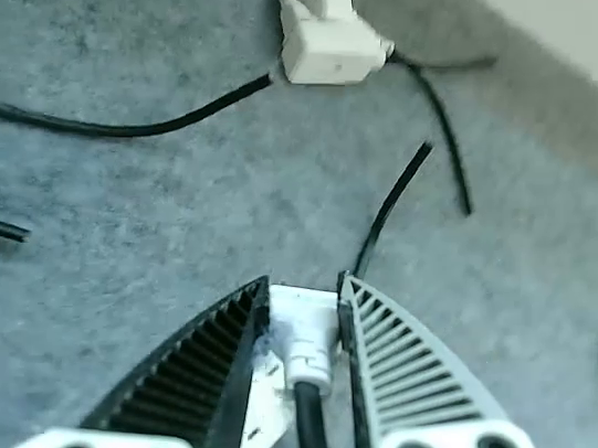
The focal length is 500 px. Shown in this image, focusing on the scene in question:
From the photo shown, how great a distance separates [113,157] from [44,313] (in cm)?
7.1

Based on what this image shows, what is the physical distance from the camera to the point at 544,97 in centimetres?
38.9

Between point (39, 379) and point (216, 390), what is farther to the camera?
point (39, 379)

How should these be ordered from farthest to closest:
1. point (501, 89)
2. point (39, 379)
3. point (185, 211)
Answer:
point (501, 89) → point (185, 211) → point (39, 379)

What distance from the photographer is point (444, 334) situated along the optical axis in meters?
0.270

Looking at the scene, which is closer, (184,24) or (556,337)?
(184,24)

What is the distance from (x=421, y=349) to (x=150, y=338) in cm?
13.5

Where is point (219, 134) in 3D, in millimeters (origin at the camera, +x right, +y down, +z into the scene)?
(-39, -44, 247)

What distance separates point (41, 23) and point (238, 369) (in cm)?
19.8

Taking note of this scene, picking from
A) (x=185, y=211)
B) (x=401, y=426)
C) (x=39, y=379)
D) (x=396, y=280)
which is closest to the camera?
(x=401, y=426)

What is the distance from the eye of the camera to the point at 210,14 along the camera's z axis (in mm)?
269

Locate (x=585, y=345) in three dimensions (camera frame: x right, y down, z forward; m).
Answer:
(0.183, 0.078, 0.317)

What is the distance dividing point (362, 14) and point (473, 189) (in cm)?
13.4

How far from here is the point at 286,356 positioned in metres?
0.121

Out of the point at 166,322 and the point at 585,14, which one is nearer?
the point at 166,322

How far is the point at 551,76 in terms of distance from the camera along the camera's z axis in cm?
40.2

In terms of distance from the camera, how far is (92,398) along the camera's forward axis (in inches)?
7.38

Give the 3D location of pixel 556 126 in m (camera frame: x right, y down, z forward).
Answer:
(0.200, -0.076, 0.384)

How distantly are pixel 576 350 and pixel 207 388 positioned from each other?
0.295 metres

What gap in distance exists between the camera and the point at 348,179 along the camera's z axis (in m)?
0.275

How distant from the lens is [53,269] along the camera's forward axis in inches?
7.67

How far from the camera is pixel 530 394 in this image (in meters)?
0.283

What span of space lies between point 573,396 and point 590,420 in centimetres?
1.8
